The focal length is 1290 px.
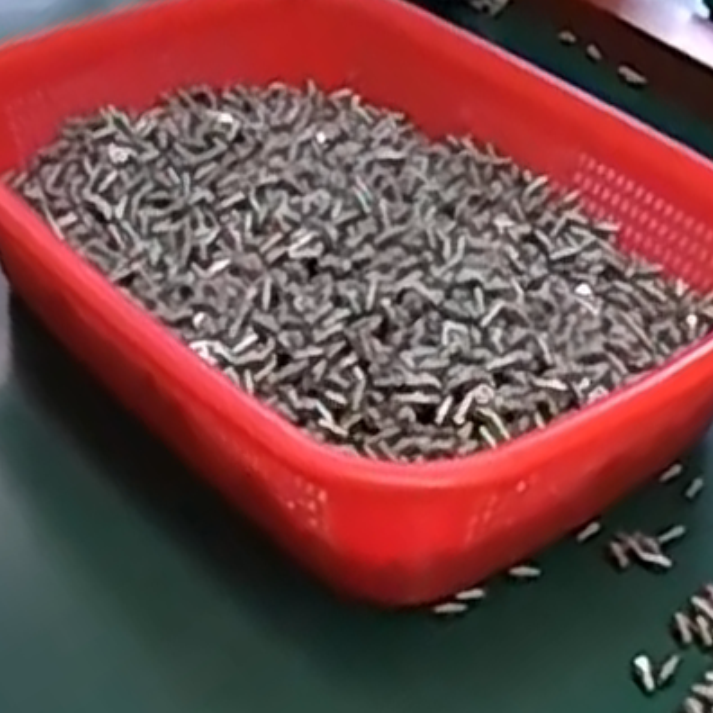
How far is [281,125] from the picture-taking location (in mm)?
508

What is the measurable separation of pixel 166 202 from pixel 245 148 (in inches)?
1.56

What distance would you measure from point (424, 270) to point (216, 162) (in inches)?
4.30

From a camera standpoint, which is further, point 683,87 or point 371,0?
point 683,87

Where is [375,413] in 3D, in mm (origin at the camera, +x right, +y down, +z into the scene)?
(6, 17, 383)

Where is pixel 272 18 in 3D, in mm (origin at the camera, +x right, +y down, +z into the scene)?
(-34, -139, 545)

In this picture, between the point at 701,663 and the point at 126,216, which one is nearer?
the point at 701,663

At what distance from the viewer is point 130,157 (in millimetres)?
495

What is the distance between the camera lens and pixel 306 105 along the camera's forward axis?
0.539 m

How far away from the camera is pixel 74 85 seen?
1.692 feet

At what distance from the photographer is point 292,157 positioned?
1.571 ft

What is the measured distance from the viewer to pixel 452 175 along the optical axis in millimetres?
487

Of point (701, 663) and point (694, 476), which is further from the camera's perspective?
point (694, 476)

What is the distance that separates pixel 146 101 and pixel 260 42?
5.5cm

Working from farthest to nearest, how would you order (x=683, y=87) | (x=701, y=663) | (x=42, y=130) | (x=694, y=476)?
1. (x=683, y=87)
2. (x=42, y=130)
3. (x=694, y=476)
4. (x=701, y=663)

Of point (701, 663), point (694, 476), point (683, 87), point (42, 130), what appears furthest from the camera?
point (683, 87)

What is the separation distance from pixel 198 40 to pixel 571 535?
10.51 inches

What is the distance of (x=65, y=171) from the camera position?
0.490 meters

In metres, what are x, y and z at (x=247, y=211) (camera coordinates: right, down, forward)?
(-0.038, -0.051, 0.461)

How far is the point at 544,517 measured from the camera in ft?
1.238

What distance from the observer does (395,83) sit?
562mm

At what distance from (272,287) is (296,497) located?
8.4 cm

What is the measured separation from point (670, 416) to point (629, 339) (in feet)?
0.162
